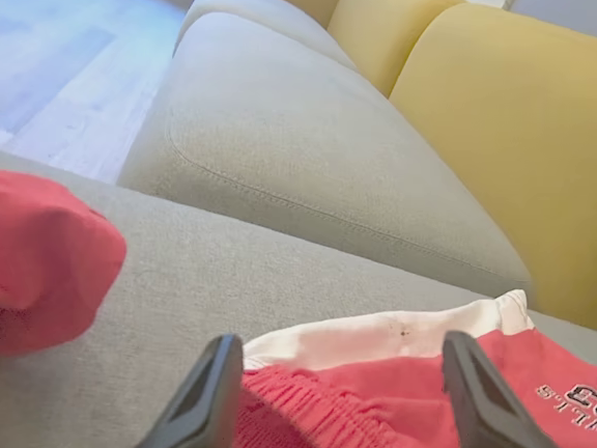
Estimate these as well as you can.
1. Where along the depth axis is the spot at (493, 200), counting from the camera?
Approximately 93.5 centimeters
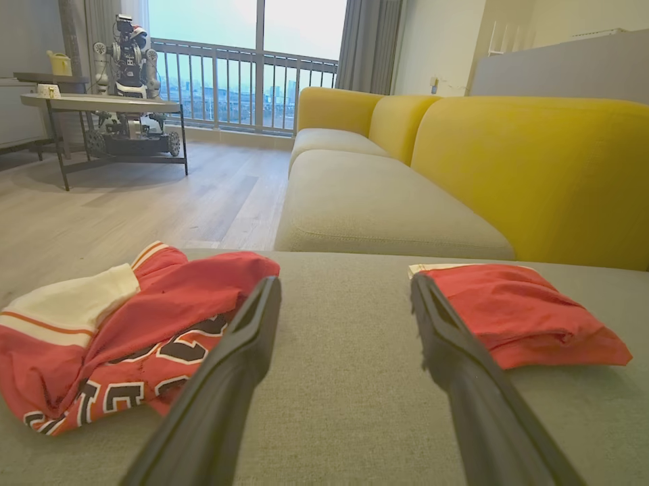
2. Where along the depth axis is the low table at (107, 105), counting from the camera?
Approximately 180.7 centimeters
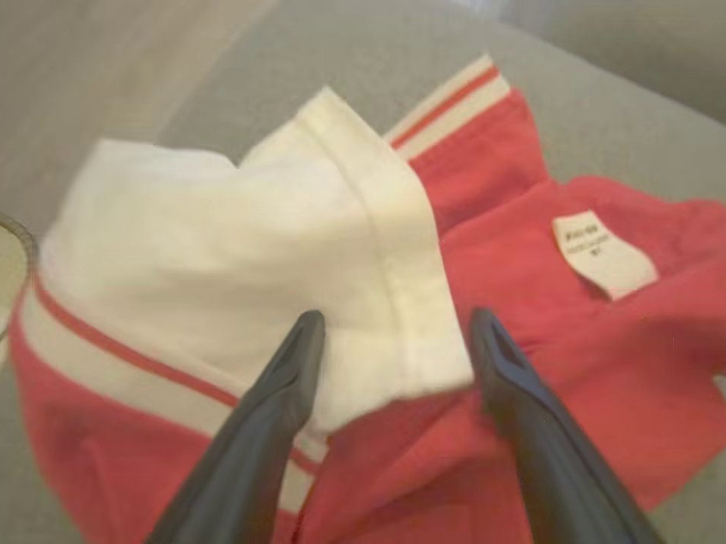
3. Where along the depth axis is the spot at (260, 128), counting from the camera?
Approximately 17.2 centimeters
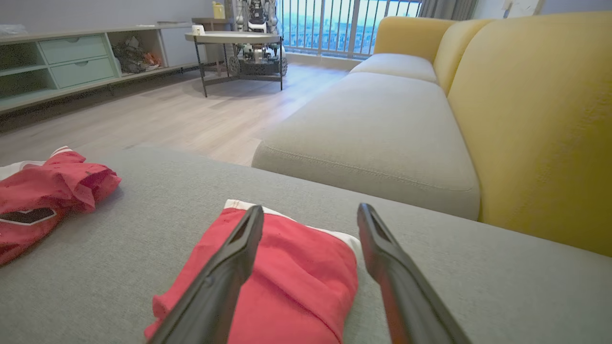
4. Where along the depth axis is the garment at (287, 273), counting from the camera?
Approximately 18.6 centimeters
